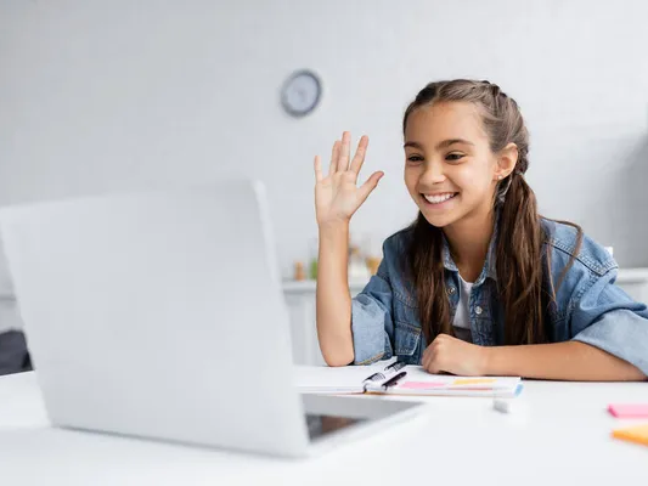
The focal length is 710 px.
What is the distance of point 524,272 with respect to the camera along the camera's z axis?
55.0 inches

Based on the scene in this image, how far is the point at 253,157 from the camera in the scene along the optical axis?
4043 millimetres

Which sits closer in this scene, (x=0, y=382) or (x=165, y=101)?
(x=0, y=382)

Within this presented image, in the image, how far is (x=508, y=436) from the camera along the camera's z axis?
2.27 ft

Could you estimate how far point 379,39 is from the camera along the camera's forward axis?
3.67 metres

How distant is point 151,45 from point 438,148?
11.0 ft

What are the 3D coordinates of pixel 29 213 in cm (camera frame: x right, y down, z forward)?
(-29, -3, 72)

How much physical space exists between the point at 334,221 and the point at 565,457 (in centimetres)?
85

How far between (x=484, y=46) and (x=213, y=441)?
10.1 feet

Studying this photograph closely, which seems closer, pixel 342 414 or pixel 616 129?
pixel 342 414

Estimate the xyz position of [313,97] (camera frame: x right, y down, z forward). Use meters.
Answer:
(-0.06, -0.78, 3.85)

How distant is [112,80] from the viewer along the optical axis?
4.51 metres

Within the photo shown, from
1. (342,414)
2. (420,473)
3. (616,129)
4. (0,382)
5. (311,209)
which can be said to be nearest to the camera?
(420,473)

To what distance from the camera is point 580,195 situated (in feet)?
10.6

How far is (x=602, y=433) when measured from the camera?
0.70 m

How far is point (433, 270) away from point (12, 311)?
3592 millimetres

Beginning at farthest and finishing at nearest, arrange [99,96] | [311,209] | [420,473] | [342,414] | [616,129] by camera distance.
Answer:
[99,96]
[311,209]
[616,129]
[342,414]
[420,473]

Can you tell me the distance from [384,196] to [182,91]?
4.79 feet

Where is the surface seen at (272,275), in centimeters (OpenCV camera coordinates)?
(-4, 3, 57)

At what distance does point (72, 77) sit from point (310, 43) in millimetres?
1761

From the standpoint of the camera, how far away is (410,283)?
155 centimetres

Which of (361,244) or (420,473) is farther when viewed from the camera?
(361,244)

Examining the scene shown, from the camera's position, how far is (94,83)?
4582 millimetres
